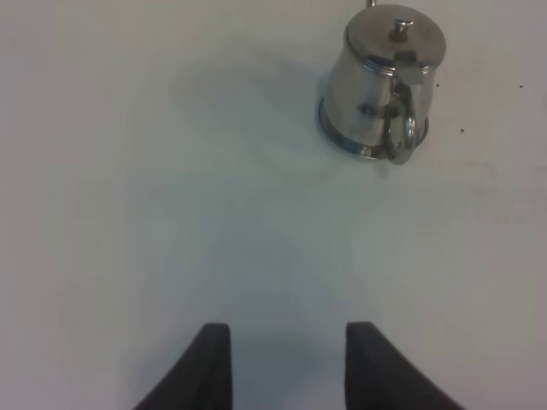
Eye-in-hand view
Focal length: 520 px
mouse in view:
Nope.
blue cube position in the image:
Not found.
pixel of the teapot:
384,81
